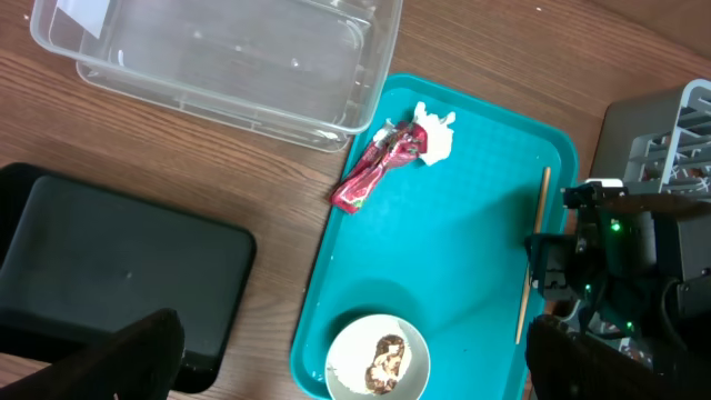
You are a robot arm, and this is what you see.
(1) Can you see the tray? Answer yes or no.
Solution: Yes
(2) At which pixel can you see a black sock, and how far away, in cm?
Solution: Black sock not visible
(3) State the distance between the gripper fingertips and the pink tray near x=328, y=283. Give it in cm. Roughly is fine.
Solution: No pink tray in view
